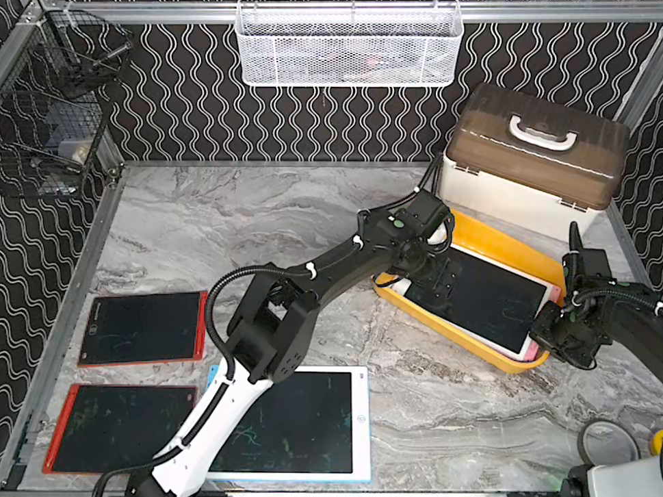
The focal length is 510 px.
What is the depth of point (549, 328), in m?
0.823
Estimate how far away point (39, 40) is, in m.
0.901
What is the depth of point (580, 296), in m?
0.684
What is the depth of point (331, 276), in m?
0.654
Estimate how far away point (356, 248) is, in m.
0.701
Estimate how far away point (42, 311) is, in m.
0.980
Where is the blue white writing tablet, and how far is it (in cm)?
(315, 424), 85.5 cm
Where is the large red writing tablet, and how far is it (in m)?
(100, 428), 0.852 m
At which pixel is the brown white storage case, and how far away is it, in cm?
(535, 164), 99.2 cm
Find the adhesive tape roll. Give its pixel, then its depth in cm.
(601, 441), 83.5 cm
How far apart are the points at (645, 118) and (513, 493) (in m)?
0.818
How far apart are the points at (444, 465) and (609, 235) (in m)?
0.629
